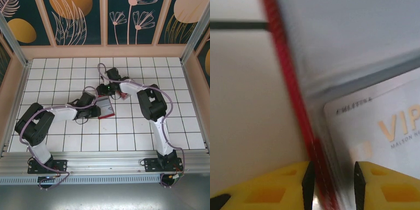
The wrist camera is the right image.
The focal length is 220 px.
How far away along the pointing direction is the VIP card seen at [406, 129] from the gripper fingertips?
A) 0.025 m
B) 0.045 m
A
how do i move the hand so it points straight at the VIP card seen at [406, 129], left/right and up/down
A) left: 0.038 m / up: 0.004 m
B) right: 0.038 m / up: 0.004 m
B
